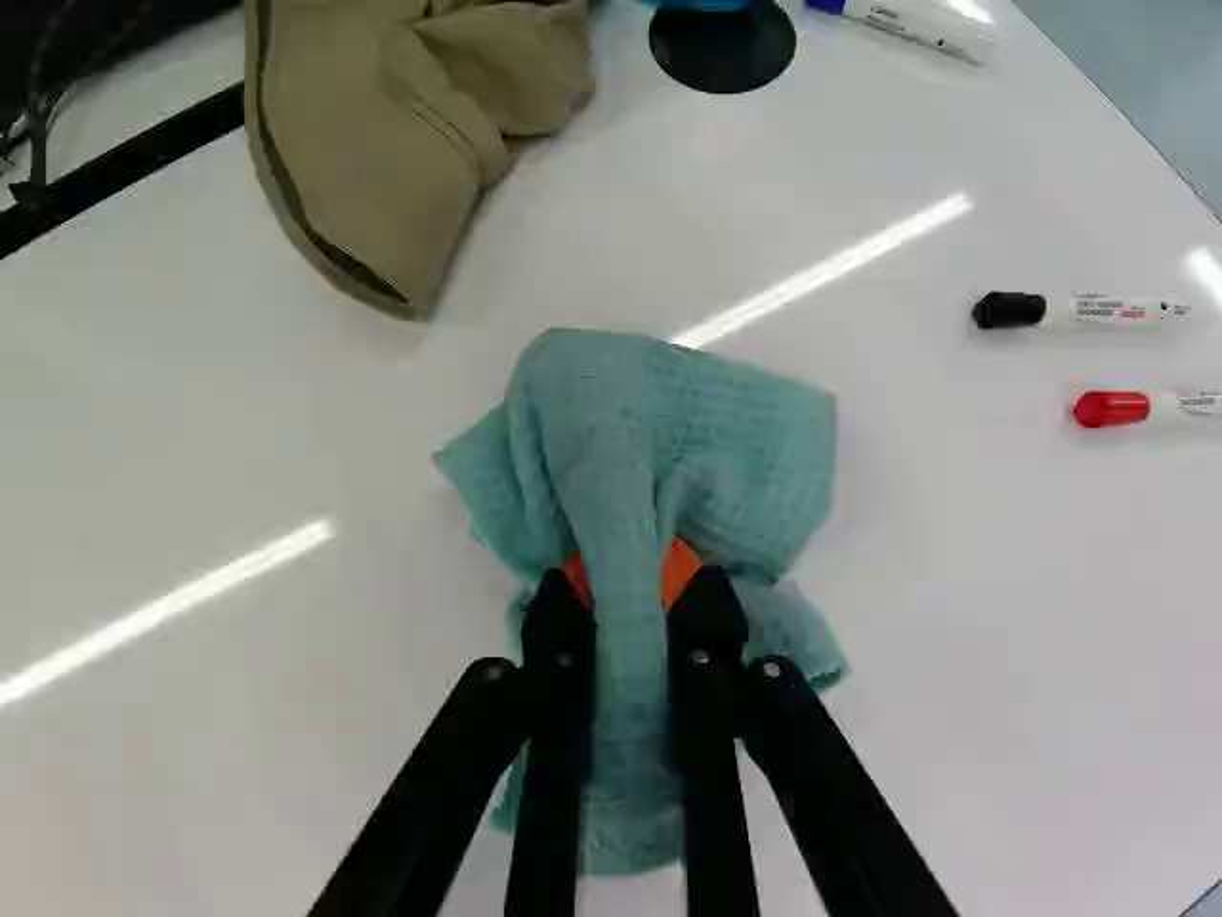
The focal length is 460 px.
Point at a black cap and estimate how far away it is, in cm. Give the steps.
Position in the image: (1003, 310)
Endpoints: (972, 309), (1045, 309)
Apparent size = 1045 - 972 = 73 px
Actual size: about 3.5 cm
Depth = focal length * actual size / apparent size = 460 * 3.5 / 73 = 22.1 cm
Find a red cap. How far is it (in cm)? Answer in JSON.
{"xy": [1100, 409], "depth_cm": 21.6}
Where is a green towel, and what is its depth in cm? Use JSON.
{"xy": [625, 440], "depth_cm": 17.2}
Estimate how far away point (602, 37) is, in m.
0.276
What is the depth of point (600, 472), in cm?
16.5
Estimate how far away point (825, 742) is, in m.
0.103
